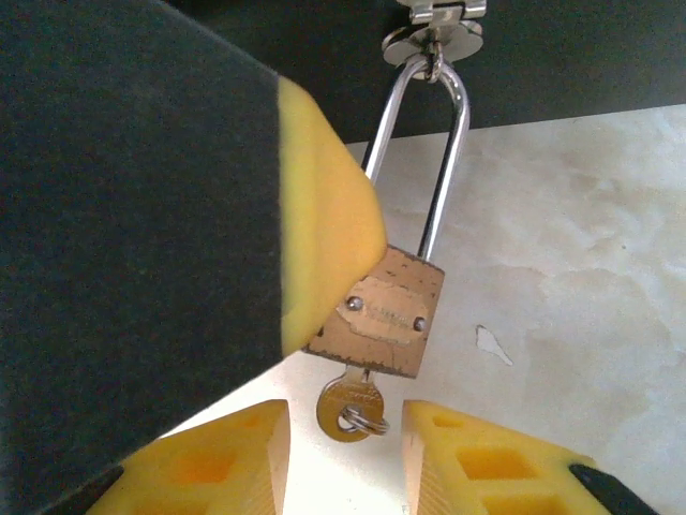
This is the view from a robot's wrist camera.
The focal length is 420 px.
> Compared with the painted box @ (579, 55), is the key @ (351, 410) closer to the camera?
yes
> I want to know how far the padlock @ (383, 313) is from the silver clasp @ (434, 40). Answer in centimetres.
6.2cm
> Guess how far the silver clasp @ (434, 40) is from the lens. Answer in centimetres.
9.4cm
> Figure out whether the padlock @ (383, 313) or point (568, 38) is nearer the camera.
the padlock @ (383, 313)
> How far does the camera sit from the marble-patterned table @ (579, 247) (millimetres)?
148mm
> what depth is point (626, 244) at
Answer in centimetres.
14.8cm
